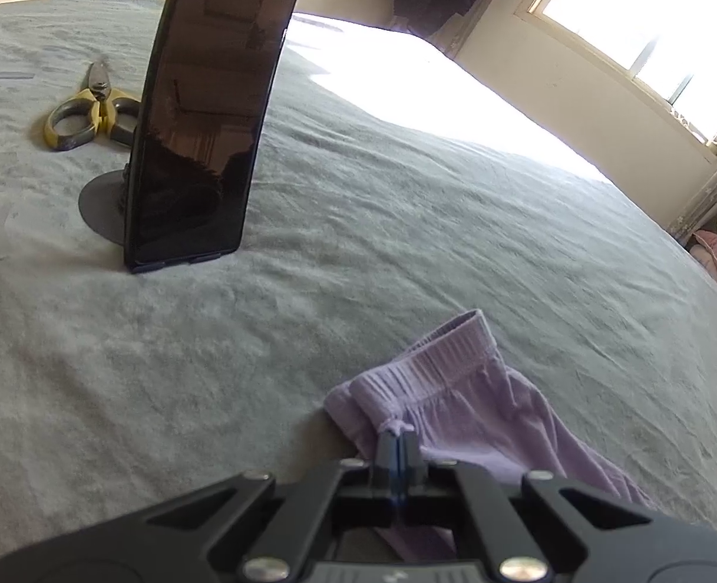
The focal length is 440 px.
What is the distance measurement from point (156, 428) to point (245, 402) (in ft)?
0.134

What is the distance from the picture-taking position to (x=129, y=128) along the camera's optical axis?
30.1cm

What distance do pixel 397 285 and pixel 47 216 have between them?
222mm

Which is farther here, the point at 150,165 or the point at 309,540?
the point at 150,165

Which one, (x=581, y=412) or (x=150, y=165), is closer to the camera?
(x=150, y=165)

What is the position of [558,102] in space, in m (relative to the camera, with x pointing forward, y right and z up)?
(2.184, 1.112, 1.116)

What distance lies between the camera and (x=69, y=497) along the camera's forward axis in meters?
0.114

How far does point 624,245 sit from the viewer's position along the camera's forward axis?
734mm

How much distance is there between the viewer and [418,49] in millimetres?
1298

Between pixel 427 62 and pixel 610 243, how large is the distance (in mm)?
808

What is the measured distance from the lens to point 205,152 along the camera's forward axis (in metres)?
0.215

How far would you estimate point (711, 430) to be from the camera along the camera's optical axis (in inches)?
14.86

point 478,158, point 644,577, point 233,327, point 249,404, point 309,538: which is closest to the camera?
point 644,577

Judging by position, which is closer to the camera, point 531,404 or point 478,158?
point 531,404

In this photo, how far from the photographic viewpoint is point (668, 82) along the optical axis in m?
1.913

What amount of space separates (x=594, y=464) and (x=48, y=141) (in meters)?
0.419

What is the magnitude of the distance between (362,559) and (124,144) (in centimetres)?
31.4

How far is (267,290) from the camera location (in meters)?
0.236

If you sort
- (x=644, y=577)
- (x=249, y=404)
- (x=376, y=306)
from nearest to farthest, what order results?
(x=644, y=577)
(x=249, y=404)
(x=376, y=306)

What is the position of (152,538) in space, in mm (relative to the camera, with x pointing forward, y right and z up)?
(60, -36, -40)

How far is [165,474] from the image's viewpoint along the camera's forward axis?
5.44 inches

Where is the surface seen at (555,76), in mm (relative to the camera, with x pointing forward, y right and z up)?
(2137, 1092, 1272)

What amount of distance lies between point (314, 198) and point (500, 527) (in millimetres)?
288
